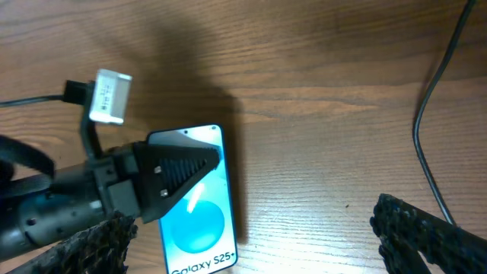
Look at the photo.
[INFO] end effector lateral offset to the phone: Left by 4.7 centimetres
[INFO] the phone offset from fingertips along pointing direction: 12.1 centimetres
